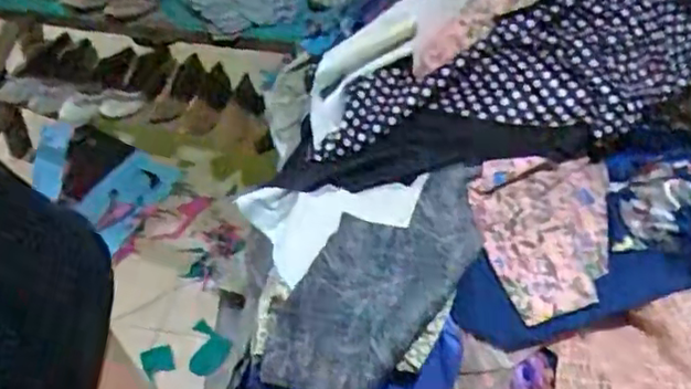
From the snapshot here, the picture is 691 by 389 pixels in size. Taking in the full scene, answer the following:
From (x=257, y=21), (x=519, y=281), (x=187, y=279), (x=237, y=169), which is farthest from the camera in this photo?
(x=237, y=169)

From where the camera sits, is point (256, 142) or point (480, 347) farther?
point (256, 142)

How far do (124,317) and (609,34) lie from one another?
1178 mm

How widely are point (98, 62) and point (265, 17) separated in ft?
2.689

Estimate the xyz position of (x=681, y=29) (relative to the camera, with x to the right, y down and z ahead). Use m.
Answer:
(0.520, -0.255, 1.107)

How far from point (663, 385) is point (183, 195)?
1.349 metres

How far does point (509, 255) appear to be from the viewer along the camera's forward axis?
88.8 centimetres

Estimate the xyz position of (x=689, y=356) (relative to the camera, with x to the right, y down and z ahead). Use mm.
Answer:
(397, 187, 827)

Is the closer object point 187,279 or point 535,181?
point 535,181

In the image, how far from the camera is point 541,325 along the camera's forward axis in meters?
0.861

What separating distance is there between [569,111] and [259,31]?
641mm

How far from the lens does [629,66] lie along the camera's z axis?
38.90 inches

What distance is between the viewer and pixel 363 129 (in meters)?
1.001

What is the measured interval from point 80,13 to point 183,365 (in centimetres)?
76.9

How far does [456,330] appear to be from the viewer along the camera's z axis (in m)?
0.893

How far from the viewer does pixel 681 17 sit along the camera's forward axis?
3.567 ft

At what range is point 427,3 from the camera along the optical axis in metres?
1.013

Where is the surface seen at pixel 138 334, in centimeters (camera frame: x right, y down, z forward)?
(-46.4, 31.3, 160.7)

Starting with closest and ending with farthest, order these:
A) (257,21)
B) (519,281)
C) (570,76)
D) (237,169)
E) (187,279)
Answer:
(519,281) < (570,76) < (257,21) < (187,279) < (237,169)

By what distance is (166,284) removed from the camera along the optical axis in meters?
1.681

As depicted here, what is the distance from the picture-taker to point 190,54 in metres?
1.748

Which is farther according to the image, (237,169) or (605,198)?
(237,169)

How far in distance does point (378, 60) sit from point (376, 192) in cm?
19.5
